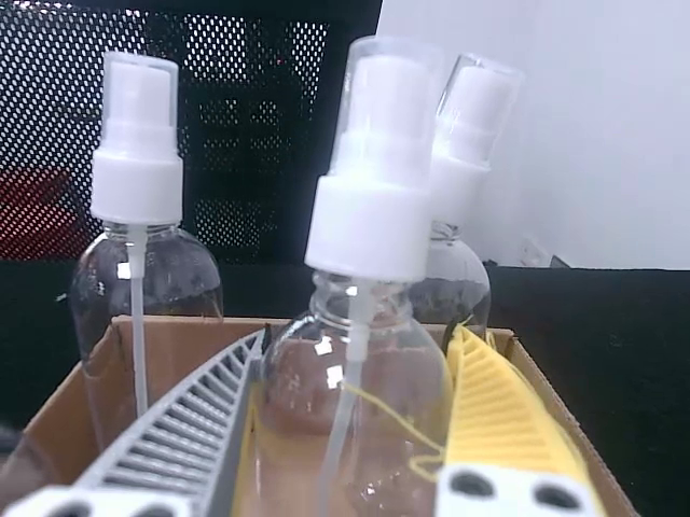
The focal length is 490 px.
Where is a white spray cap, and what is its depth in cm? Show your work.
Pixel: (137, 164)
Opposite edges: (135, 224), (143, 56)
Size in the image = √((143 − 135)² + (224 − 56)²) = 168 px
True size ≈ 4.0 cm
Depth = focal length × true size ÷ size in the image = 490 × 4.0 ÷ 168 = 11.7 cm
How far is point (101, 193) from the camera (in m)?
0.122
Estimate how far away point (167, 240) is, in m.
0.133
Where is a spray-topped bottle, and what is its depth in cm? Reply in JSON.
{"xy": [466, 123], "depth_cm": 11.7}
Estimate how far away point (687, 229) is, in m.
0.903
